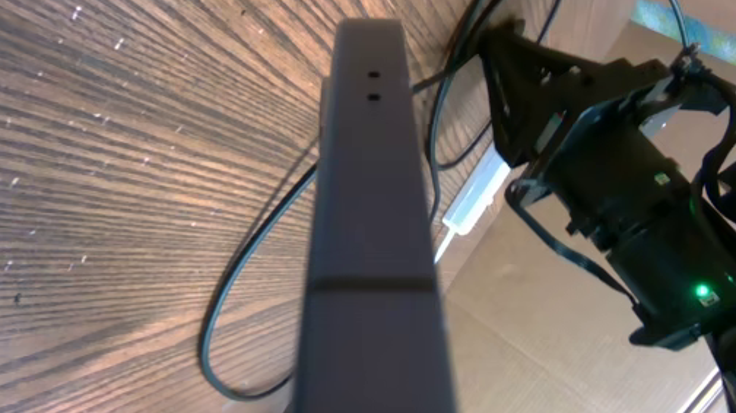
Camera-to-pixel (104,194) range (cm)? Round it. approx. 14 centimetres
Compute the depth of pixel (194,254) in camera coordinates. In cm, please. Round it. approx. 20 centimetres
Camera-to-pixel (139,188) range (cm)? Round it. approx. 15 centimetres
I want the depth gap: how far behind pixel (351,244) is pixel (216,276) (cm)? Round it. approx. 16 centimetres
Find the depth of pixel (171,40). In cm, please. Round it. approx. 13 centimetres
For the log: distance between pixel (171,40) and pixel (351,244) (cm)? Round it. approx. 10 centimetres
